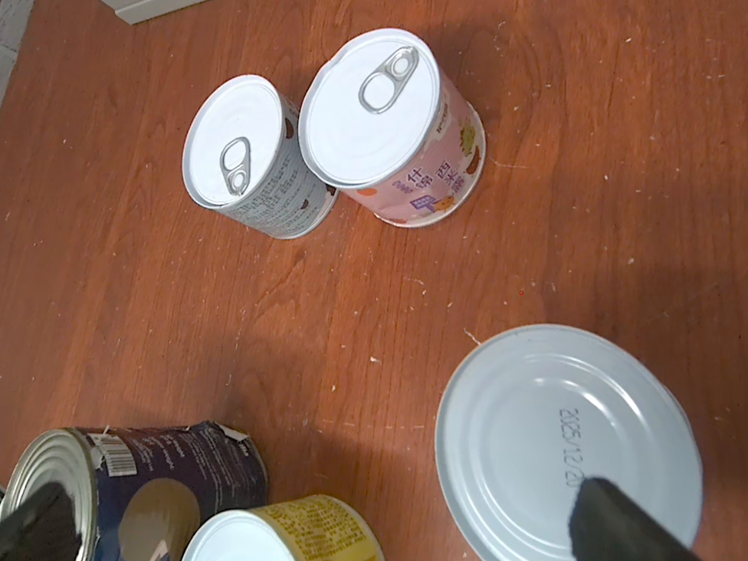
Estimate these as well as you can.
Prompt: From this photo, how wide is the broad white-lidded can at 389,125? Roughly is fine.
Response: 0.07 m

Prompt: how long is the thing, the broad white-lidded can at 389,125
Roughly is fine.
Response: 0.09 m

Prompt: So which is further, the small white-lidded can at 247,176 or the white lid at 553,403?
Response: The small white-lidded can

